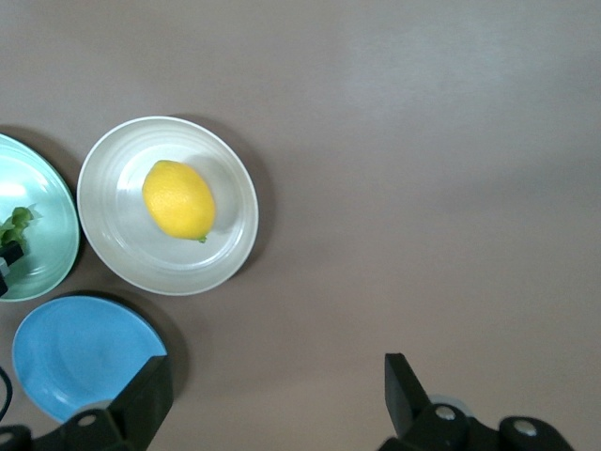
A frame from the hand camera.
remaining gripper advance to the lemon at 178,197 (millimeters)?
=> 196 millimeters
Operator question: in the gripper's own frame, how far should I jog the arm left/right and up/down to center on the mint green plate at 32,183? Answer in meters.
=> left 0.295 meters, up 0.080 meters
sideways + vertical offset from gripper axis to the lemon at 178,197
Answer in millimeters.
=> left 107 millimeters, up 66 millimeters
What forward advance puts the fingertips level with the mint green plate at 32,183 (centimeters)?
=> 26.1 centimeters
